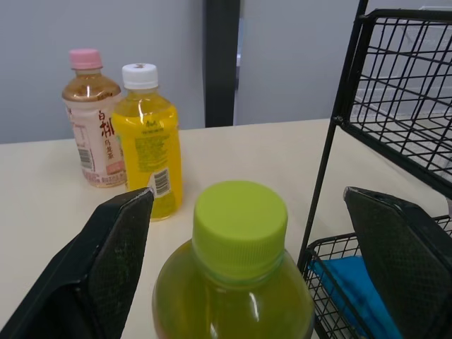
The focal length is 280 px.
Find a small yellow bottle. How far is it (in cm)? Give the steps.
Location: (145, 116)
Edge pixels: (120, 144), (178, 139)
Size in pixels = sqrt((178 - 120)**2 + (144 - 139)**2) = 58 px
Real size ~ 5.2 cm
Depth = focal length * real size / size in pixels = 280 * 5.2 / 58 = 25.1 cm
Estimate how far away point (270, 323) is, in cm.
8.6
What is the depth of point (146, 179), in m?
0.265
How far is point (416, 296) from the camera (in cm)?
6.6
